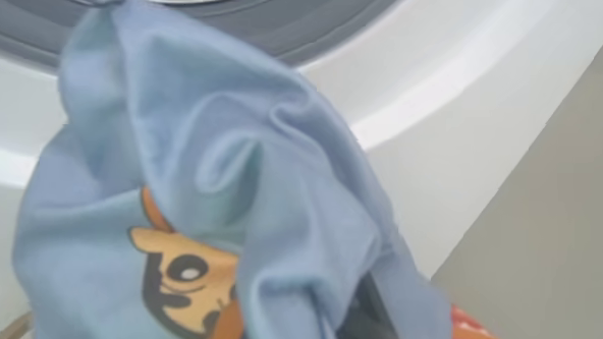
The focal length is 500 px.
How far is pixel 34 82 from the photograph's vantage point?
0.955 feet

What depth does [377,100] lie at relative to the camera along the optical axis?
348mm

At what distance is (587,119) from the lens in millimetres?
1013

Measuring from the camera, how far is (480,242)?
70.2 centimetres

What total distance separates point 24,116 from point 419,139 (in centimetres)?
25.7

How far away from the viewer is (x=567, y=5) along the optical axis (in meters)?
0.30

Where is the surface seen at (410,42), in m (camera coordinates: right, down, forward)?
(0.072, -0.082, 0.322)

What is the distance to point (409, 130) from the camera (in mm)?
352

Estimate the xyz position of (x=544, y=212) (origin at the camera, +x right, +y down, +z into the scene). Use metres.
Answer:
(0.396, 0.070, 0.778)

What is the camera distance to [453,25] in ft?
1.04

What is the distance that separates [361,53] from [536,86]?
0.439ft

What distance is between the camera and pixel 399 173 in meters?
0.38

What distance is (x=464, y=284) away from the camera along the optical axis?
641 millimetres

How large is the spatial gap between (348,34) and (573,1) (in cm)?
14.2

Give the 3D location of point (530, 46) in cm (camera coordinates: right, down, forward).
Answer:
(15.1, -8.1, 31.9)
